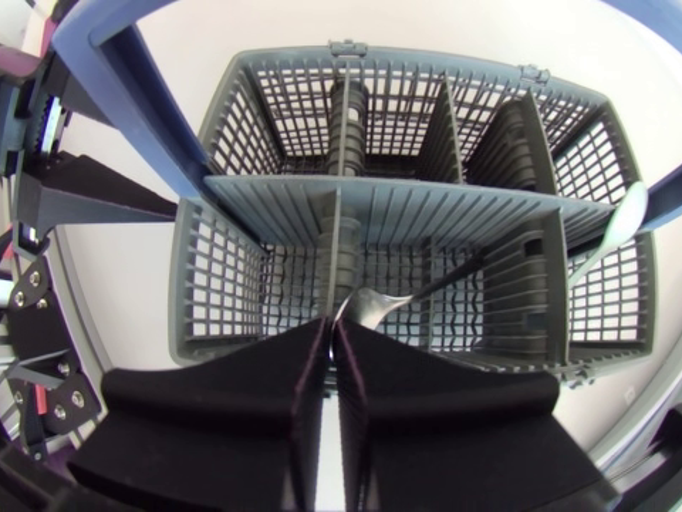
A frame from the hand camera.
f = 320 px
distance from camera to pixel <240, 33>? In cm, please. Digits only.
27.9

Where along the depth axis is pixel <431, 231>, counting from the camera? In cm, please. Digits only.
16.1

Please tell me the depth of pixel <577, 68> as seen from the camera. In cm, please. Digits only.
25.8

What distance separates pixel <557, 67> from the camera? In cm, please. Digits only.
25.9

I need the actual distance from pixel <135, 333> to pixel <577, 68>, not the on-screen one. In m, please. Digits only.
0.547

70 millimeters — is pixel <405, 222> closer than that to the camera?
No

